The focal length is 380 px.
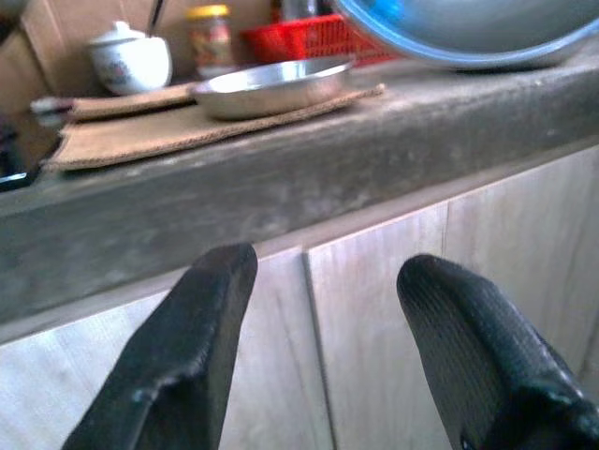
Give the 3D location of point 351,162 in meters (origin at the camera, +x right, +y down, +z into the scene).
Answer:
(0.041, -0.050, 0.307)

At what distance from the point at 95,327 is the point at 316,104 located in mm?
251

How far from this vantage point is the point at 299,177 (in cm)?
29.6

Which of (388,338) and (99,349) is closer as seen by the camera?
(99,349)

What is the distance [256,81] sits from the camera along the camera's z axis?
0.43 m

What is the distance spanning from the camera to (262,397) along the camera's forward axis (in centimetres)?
38.0

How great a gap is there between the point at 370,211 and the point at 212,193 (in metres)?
0.14

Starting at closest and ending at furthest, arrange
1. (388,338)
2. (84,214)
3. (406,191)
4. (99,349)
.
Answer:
(84,214), (99,349), (406,191), (388,338)

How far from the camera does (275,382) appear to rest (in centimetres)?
37.8

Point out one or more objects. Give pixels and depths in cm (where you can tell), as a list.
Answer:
- flat steel plate (267,87)
- wooden cabinet doors (374,319): 39.1 cm

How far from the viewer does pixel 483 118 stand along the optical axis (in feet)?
1.12

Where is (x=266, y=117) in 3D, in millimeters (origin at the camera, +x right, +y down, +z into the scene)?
(-30, -93, 330)

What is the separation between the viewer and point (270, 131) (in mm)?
304

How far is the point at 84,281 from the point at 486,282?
26.9cm

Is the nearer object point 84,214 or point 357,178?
point 84,214

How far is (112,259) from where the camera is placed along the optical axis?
0.27 m

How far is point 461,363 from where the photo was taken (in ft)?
0.23
